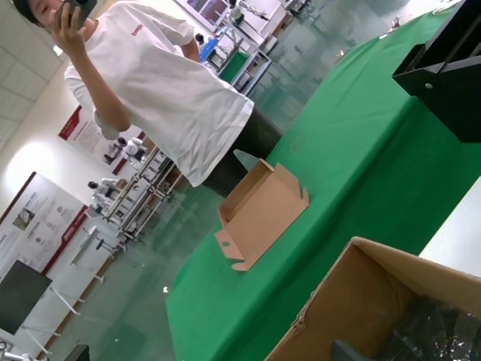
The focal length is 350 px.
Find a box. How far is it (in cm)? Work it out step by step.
Position in the image: (267, 201)
Endpoints: (222, 249), (291, 174)
Size in the image = √((291 − 222)² + (249 − 174)²) = 102 px
Physical size ≈ 29.3 cm
Depth = focal length × physical size / size in the image = 350 × 29.3 / 102 = 100.5 cm
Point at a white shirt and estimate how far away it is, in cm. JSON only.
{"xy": [189, 111], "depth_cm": 124.0}
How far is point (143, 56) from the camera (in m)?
1.206
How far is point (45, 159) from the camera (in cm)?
818.3
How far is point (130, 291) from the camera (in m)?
5.499
